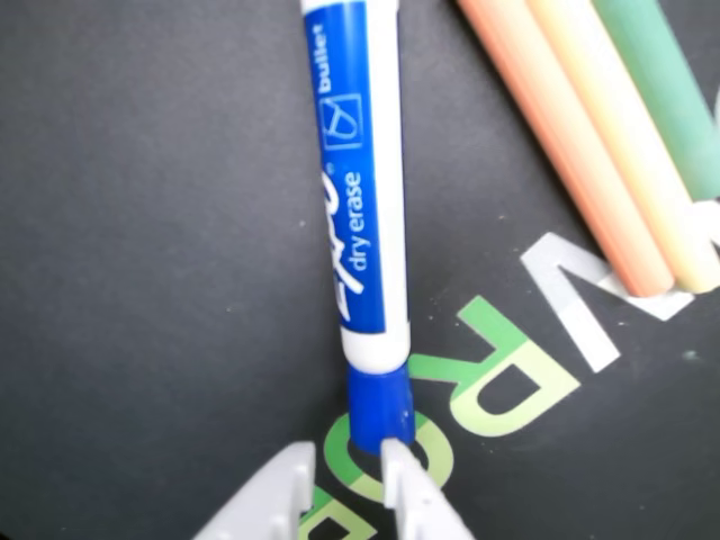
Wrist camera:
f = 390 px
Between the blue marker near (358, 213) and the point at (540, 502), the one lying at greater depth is the point at (540, 502).
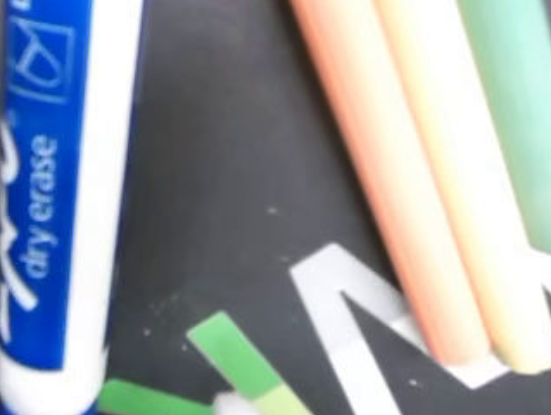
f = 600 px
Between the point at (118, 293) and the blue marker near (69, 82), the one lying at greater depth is the point at (118, 293).
